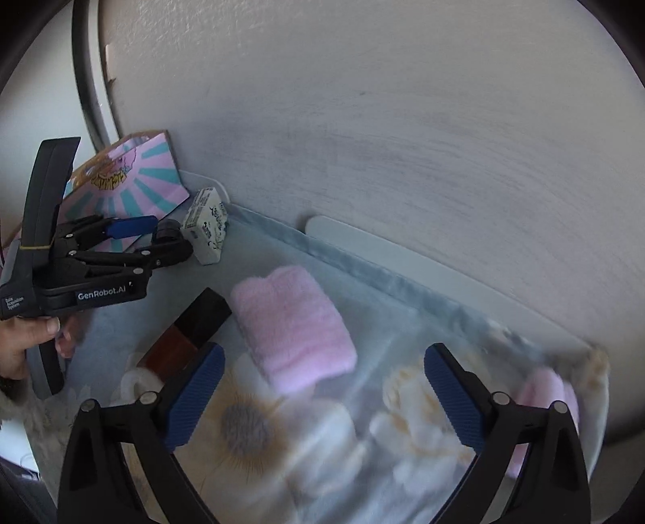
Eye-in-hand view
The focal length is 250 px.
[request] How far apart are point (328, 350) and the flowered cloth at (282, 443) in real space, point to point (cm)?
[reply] 5.9
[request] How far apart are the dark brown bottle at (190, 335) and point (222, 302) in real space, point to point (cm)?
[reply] 3.0
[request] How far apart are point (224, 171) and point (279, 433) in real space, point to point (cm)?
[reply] 23.2
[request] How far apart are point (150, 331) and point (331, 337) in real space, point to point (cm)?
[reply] 14.0
